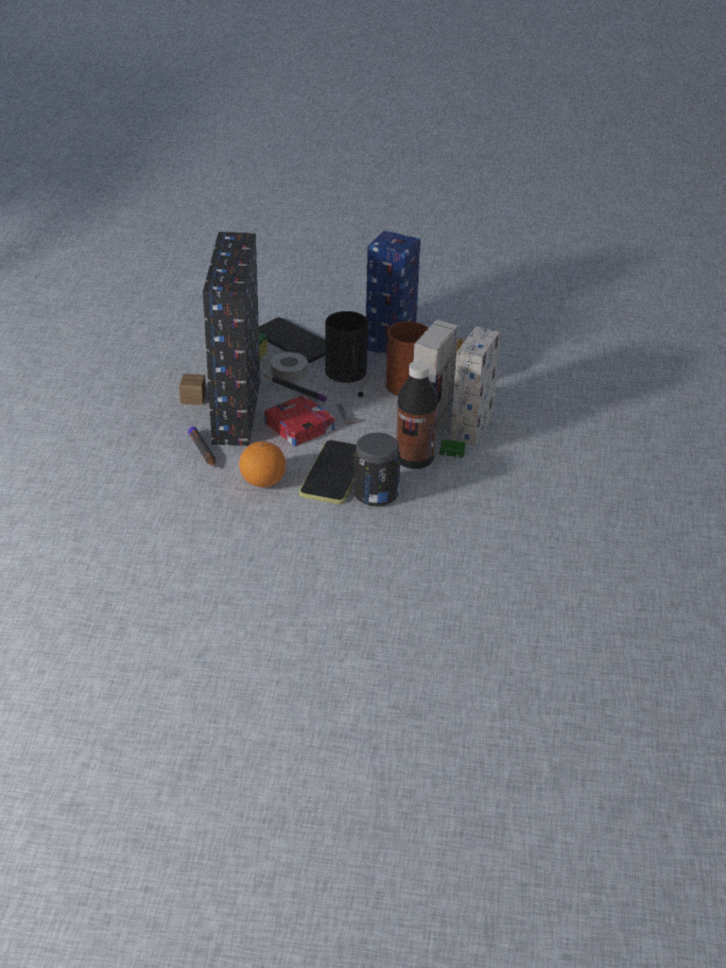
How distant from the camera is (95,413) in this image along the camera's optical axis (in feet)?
7.253

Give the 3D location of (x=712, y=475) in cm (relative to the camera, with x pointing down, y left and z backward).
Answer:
(-1.4, -55.1, -210.8)

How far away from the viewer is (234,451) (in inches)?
84.00

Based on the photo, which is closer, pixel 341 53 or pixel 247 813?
pixel 247 813

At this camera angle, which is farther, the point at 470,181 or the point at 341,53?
the point at 341,53

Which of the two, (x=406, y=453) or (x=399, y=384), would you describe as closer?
(x=406, y=453)

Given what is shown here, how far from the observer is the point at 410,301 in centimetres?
233.2

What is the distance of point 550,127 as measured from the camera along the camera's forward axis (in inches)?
126.98

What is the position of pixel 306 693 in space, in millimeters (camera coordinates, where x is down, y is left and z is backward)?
(269, 72, -1714)

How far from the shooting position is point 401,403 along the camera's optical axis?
2.047 meters

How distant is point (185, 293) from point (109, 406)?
39.9 cm

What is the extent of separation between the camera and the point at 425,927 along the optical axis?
144.1cm

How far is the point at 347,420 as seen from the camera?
2196mm

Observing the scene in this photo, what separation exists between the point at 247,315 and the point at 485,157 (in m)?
1.231

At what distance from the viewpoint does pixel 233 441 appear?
7.024 ft

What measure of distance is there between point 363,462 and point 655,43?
2264 mm

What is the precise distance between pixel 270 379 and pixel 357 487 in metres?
0.366
